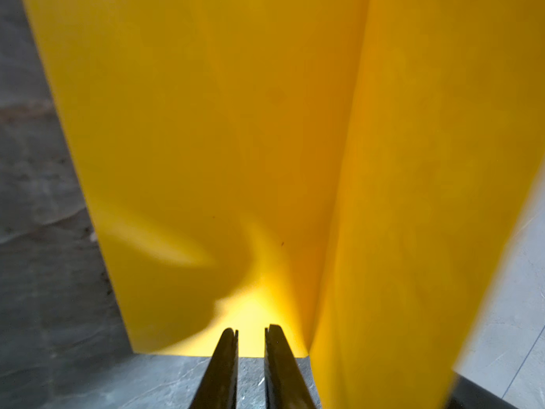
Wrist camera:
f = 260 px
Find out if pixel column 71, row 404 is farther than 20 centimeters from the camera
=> No
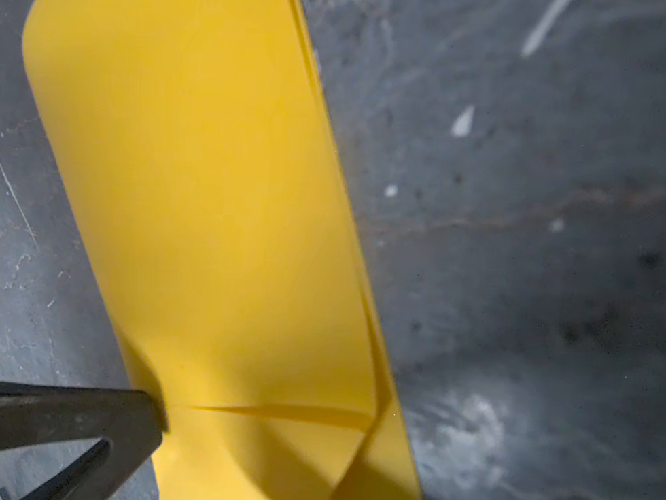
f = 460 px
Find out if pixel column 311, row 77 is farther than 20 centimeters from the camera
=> No
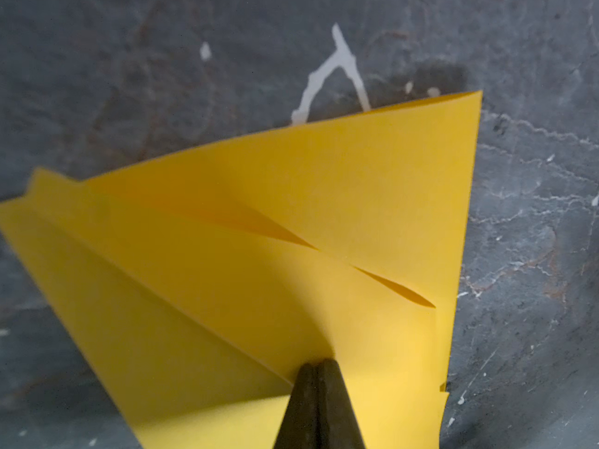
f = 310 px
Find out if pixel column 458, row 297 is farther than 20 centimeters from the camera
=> No
